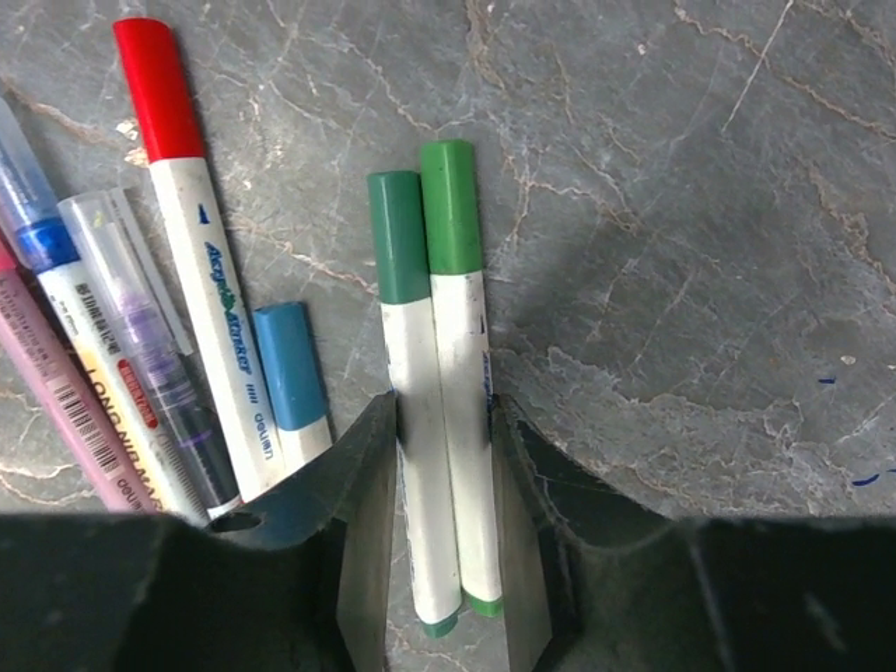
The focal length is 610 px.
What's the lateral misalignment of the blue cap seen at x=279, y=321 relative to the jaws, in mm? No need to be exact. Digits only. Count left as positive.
40
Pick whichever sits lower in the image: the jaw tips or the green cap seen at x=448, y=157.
The jaw tips
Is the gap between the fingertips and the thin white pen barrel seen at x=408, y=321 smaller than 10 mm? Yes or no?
No
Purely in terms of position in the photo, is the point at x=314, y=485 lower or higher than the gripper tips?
Lower
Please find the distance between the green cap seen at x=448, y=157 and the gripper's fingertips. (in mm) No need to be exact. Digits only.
59
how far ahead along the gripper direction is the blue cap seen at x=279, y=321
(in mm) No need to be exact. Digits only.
13
